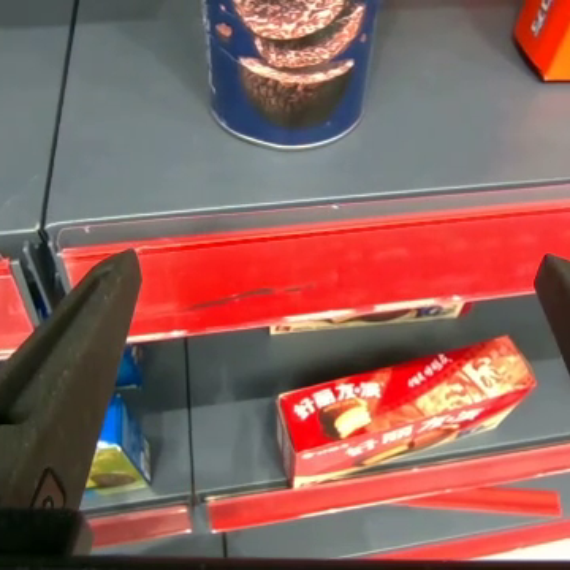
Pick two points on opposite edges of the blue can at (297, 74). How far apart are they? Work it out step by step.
Real span ≈ 6.2 cm
Opposite edges: (209, 74), (366, 74)
Span in pixels = 366 − 209 = 157 px
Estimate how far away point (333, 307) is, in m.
0.220
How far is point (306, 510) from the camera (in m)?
0.519
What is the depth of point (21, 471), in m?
0.068
